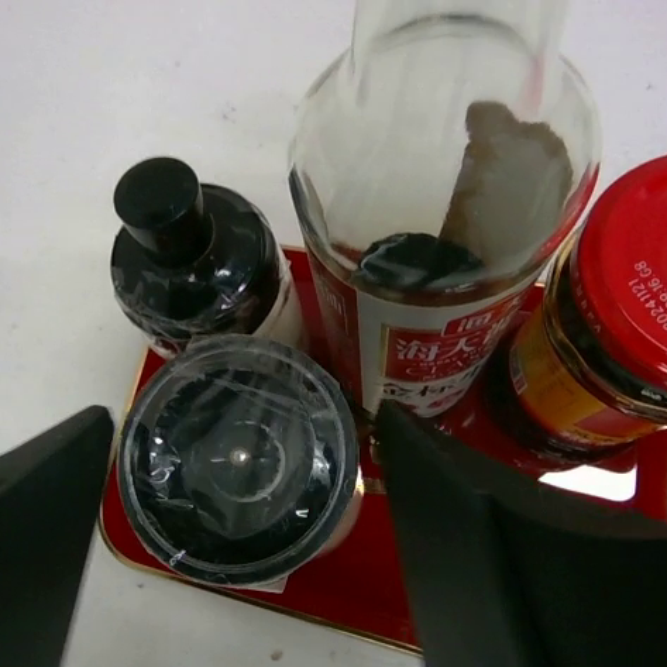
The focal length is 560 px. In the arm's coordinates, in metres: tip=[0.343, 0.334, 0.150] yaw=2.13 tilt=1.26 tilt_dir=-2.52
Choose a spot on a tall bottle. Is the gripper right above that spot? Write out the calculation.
Tall bottle: pixel (446, 144)
Where the gripper would land: (243, 415)
Gap right in the picture ≈ 0.053 m
Gap up in the picture ≈ 0.039 m
Picture right, in the arm's axes = (cos(yaw), sin(yaw)) = (cos(2.13), sin(2.13)) = (-0.531, 0.848)
Picture up, in the arm's axes = (-sin(yaw), cos(yaw)) = (-0.848, -0.531)
Move = gap right × picture right + gap up × picture up = 0.053 × (-0.531, 0.848) + 0.039 × (-0.848, -0.531) = (-0.061, 0.024) m
Target = tip + move = (0.343, 0.334) + (-0.061, 0.024) = (0.282, 0.358) m
Length of the move = √((-0.061)² + 0.024²) = 0.066 m
Lined up (within 0.02 m)? 0.066 ≥ 0.02, so no
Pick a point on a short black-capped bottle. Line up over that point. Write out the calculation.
Short black-capped bottle: pixel (200, 268)
Where the gripper would land: (243, 415)
Gap right in the picture ≈ -0.014 m
Gap up in the picture ≈ 0.049 m
Picture right, in the arm's axes = (cos(yaw), sin(yaw)) = (cos(2.13), sin(2.13)) = (-0.531, 0.848)
Picture up, in the arm's axes = (-sin(yaw), cos(yaw)) = (-0.848, -0.531)
Move = gap right × picture right + gap up × picture up = -0.014 × (-0.531, 0.848) + 0.049 × (-0.848, -0.531) = (-0.034, -0.038) m
Target = tip + move = (0.343, 0.334) + (-0.034, -0.038) = (0.309, 0.296) m
Length of the move = √((-0.034)² + (-0.038)²) = 0.051 m
Lined up before moving (within 0.02 m)? 0.051 ≥ 0.02, so no
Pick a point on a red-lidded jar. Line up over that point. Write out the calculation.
Red-lidded jar: pixel (605, 367)
Where the gripper would land: (243, 415)
Gap right in the picture ≈ 0.093 m
Gap up in the picture ≈ 0.008 m
Picture right, in the arm's axes = (cos(yaw), sin(yaw)) = (cos(2.13), sin(2.13)) = (-0.531, 0.848)
Picture up, in the arm's axes = (-sin(yaw), cos(yaw)) = (-0.848, -0.531)
Move = gap right × picture right + gap up × picture up = 0.093 × (-0.531, 0.848) + 0.008 × (-0.848, -0.531) = (-0.056, 0.075) m
Target = tip + move = (0.343, 0.334) + (-0.056, 0.075) = (0.287, 0.409) m
Length of the move = √((-0.056)² + 0.075²) = 0.094 m
Lined up before moving (within 0.02 m)? 0.094 ≥ 0.02, so no
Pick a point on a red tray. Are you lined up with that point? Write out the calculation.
Red tray: pixel (367, 609)
Where the gripper would land: (243, 415)
Gap right in the picture ≈ 0.027 m
Gap up in the picture ≈ -0.056 m
Picture right, in the arm's axes = (cos(yaw), sin(yaw)) = (cos(2.13), sin(2.13)) = (-0.531, 0.848)
Picture up, in the arm's axes = (-sin(yaw), cos(yaw)) = (-0.848, -0.531)
Move = gap right × picture right + gap up × picture up = 0.027 × (-0.531, 0.848) + (-0.056) × (-0.848, -0.531) = (0.033, 0.053) m
Target = tip + move = (0.343, 0.334) + (0.033, 0.053) = (0.376, 0.387) m
Length of the move = √(0.033² + 0.053²) = 0.062 m
Lined up (within 0.02 m)? 0.062 ≥ 0.02, so no
